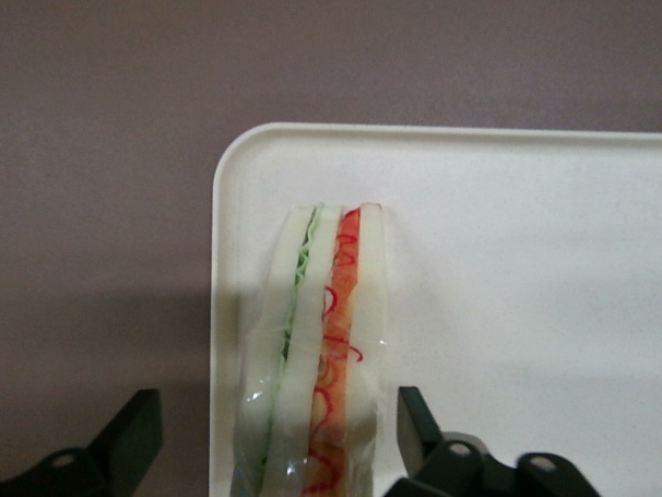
- Say the depth of the point at (486, 406). A rough figure will do. Spell it out.
- twenty-three centimetres
- If I'm looking through this camera, how far away is the point at (609, 323)? A rough figure will do. Spell it out.
- twenty-two centimetres
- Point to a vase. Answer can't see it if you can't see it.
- can't see it
- Locate a sandwich with one point. Answer can't see it if you can't see it.
- (316, 368)
